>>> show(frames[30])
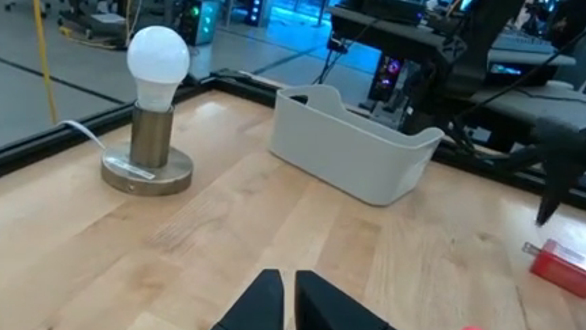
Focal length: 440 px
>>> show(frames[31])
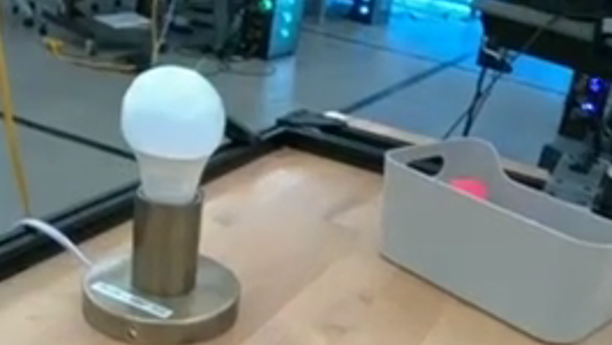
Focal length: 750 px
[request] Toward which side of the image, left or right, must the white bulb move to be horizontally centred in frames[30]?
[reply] Right
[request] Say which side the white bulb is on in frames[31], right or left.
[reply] Left
